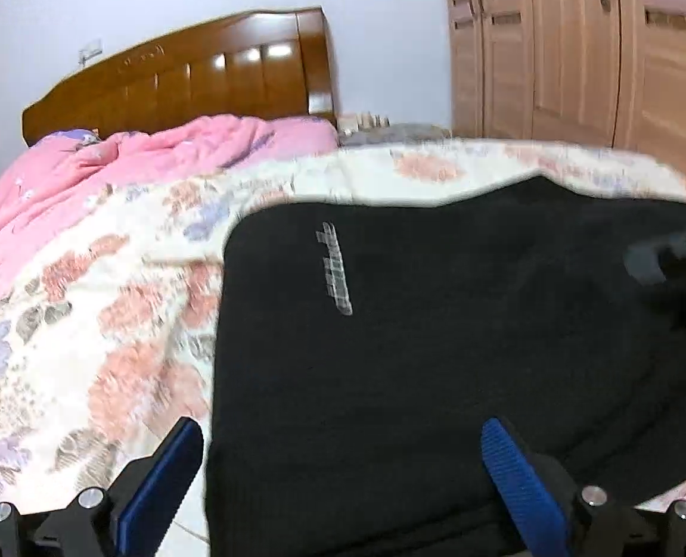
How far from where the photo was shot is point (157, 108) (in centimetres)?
146.8

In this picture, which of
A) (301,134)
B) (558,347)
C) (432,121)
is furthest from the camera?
(432,121)

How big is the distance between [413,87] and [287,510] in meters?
1.923

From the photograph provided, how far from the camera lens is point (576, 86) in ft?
2.442

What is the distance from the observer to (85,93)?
1407 mm

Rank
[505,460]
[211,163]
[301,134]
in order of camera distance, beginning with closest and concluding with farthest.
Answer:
[505,460]
[211,163]
[301,134]

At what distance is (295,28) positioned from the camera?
4.608ft

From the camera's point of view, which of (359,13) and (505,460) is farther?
(359,13)

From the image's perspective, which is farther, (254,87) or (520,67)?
(254,87)

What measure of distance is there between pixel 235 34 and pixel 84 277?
158.5 cm

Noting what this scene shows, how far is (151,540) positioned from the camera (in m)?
0.061

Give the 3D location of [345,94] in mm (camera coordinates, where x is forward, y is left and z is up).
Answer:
(1684, -14, 925)

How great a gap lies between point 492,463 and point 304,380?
8.2 centimetres

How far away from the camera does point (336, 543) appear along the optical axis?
0.307ft

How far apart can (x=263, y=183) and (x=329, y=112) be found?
1.334 m

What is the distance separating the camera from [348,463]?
0.381ft

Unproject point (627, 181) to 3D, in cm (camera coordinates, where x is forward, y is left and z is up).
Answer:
(40.5, -40.9, 15.5)

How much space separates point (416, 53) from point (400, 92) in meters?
0.228

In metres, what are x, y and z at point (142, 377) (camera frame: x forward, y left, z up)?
(0.198, 0.124, -0.058)

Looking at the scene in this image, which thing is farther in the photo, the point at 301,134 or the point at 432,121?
the point at 432,121

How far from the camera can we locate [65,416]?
0.560 ft

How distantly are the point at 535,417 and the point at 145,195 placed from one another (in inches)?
22.88

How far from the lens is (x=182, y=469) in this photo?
88mm
